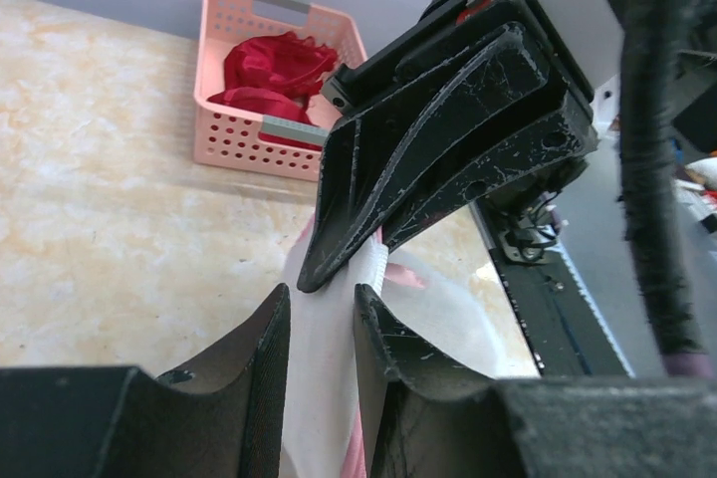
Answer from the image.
Operator: Exercise: find the lateral displacement from the fingertips to the pink basket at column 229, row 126. In centimetres, please.
Robot: 9.2 to the left
Operator: Estimate how far from the lens the pink basket is. In centimetres, please. Digits only.
Robot: 42.1
